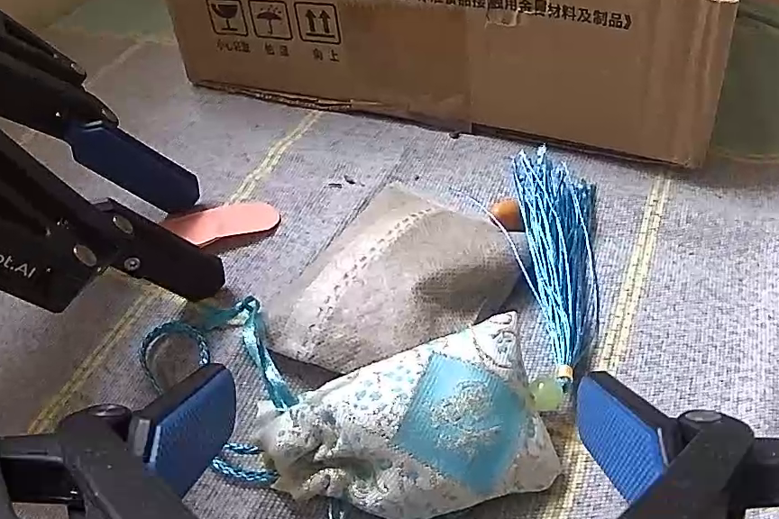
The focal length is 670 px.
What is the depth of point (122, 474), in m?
0.074
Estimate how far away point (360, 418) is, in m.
0.153
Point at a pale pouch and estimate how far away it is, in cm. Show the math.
Location: (438, 429)
Opposite edges: (278, 473), (530, 399)
Apparent size = √((530 − 278)² + (473 − 399)²) = 263 px
Actual size ≈ 6.4 cm
Distance from the camera = focal length × actual size / apparent size = 670 × 6.4 / 263 = 16.3 cm
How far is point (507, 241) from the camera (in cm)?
21.1
